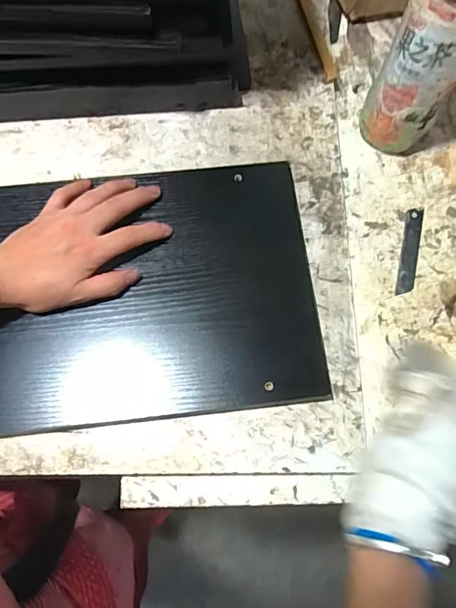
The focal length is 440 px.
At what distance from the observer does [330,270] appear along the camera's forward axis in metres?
0.429

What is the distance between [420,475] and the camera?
0.309 meters

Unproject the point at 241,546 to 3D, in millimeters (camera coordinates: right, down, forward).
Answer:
(37, 669, 1163)

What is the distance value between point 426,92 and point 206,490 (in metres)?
0.397

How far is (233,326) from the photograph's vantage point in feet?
1.287

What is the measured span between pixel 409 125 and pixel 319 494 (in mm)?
359

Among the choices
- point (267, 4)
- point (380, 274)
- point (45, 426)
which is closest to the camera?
point (45, 426)

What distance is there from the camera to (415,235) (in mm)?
464

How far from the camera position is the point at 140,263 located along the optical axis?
412mm

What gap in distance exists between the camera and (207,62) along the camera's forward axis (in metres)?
0.441

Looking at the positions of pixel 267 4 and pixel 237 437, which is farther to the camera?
pixel 267 4

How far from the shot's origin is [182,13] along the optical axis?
38.6cm

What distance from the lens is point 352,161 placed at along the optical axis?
48.9 cm

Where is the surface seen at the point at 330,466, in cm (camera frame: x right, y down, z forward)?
(8.6, 13.9, 36.6)

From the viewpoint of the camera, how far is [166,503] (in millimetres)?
361

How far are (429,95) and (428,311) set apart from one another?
193 mm

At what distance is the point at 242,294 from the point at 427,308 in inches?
7.21

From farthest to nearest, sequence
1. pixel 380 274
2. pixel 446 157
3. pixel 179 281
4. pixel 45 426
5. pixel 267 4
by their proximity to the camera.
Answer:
pixel 267 4 > pixel 446 157 > pixel 380 274 > pixel 179 281 > pixel 45 426

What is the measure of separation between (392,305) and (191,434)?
9.02 inches

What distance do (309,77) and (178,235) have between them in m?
0.240

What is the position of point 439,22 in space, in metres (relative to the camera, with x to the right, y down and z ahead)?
(0.161, -0.212, 0.365)

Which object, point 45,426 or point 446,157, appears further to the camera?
point 446,157

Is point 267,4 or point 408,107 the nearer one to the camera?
point 408,107
